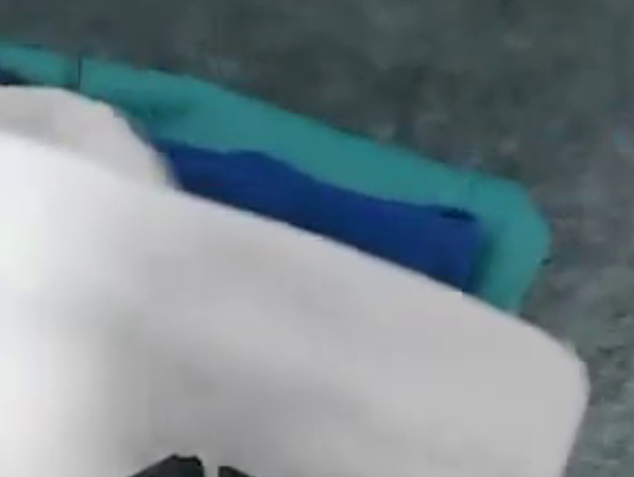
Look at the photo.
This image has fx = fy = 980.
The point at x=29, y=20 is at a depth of 17 centimeters.
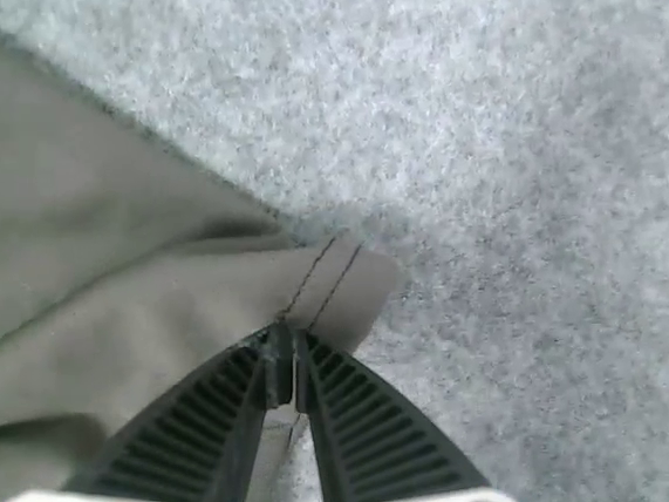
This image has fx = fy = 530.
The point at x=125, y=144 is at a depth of 15 centimeters.
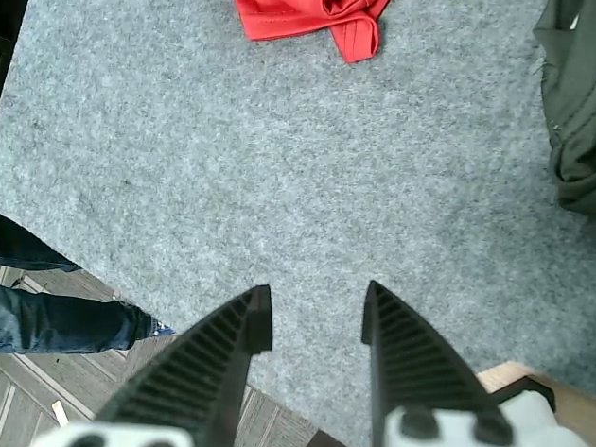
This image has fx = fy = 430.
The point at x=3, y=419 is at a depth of 142 centimeters.
